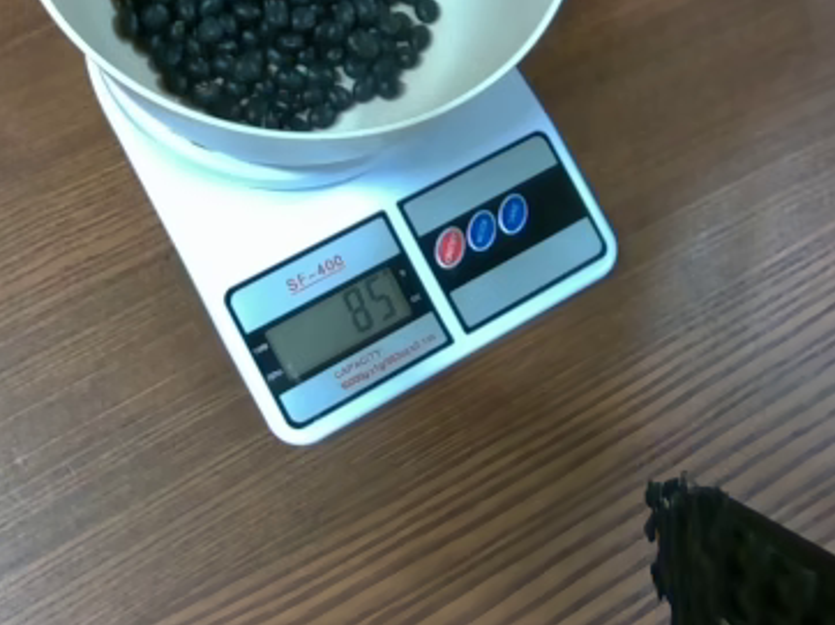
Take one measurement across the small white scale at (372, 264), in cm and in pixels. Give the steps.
Real size ~ 15.0 cm
Edge pixels: (185, 262), (525, 80)
Size in pixels = sqrt((525 - 185)**2 + (262 - 80)**2) = 386 px
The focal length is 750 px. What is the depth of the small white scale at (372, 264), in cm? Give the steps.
Distance = focal length * real size / size in pixels = 750 * 15.0 / 386 = 29.1 cm
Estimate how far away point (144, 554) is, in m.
0.26
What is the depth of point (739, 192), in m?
0.32
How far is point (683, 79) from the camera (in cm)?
33.2
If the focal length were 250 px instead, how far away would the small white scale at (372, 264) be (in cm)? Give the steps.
Distance = focal length * real size / size in pixels = 250 * 15.0 / 386 = 9.7 cm
